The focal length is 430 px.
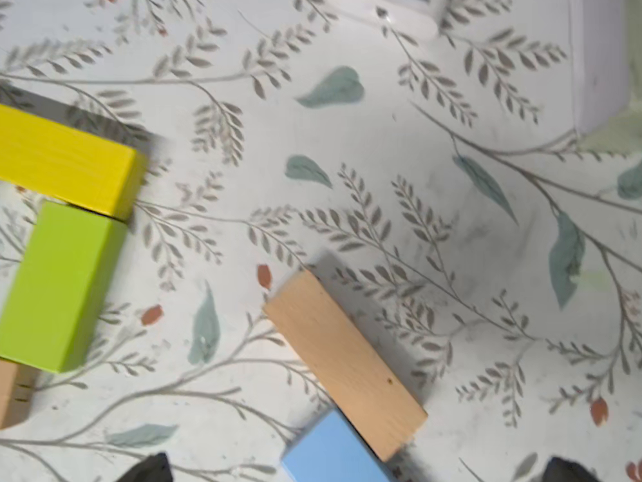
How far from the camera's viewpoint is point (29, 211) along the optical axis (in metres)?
0.207

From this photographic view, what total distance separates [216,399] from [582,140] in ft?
0.642

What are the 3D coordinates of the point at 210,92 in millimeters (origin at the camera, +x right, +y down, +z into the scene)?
(-50, -65, 210)

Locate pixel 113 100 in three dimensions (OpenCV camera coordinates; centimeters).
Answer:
(-9.5, -6.1, 21.2)

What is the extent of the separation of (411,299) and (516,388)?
58 millimetres

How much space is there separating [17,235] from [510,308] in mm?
221

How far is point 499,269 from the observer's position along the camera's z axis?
189 mm

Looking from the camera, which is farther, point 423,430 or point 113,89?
point 113,89

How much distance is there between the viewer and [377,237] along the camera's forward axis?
0.195 metres

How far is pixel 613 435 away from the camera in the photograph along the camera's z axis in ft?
0.576

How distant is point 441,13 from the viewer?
0.633ft

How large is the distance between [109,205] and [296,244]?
78 millimetres

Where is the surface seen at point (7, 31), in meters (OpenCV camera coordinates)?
(-0.147, -0.093, 0.221)

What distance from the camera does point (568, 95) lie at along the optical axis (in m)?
0.197

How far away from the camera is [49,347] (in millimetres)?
183

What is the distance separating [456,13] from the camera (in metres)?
0.207

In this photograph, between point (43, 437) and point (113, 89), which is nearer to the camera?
point (43, 437)

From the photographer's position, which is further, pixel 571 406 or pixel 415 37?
pixel 415 37

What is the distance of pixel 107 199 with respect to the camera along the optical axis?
0.625ft

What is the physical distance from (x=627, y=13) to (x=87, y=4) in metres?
0.241

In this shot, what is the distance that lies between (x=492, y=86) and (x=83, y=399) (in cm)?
22.4
